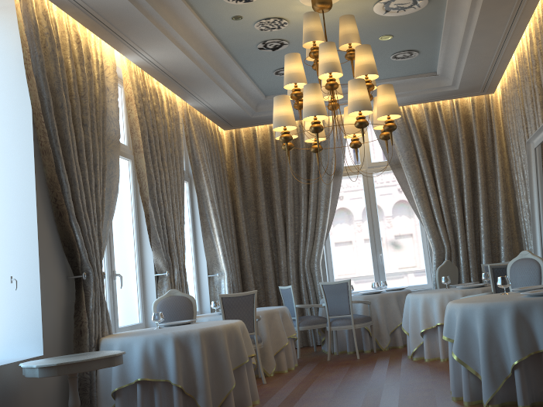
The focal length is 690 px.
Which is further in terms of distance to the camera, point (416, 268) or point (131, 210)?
point (416, 268)

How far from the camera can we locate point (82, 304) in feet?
22.2

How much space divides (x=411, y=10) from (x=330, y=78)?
1970mm

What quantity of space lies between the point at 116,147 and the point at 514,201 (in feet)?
23.7

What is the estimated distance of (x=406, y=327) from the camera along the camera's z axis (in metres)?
9.14

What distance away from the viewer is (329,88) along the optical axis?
7.04 m

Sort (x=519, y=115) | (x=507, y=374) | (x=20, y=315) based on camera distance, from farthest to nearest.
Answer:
1. (x=519, y=115)
2. (x=20, y=315)
3. (x=507, y=374)

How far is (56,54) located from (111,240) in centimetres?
245

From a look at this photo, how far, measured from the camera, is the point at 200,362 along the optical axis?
641 centimetres

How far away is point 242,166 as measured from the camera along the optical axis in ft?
42.2

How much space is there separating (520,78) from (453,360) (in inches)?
212

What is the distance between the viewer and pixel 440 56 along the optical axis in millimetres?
10179

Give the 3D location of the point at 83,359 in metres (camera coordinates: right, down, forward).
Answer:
(-1.42, 1.18, 5.36)

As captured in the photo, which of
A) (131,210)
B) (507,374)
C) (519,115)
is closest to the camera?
(507,374)

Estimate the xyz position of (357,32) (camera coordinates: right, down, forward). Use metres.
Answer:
(0.95, -1.89, 7.49)

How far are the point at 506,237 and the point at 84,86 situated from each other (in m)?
7.58

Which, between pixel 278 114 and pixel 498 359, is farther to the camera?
pixel 278 114

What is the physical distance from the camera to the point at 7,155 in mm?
6534

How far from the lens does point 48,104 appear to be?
21.5ft

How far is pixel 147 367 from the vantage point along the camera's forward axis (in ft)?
20.8

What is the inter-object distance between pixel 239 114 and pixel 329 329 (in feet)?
13.3

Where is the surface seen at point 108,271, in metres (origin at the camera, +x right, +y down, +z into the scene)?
(-1.88, 0.79, 8.17)

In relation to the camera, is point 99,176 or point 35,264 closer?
point 35,264
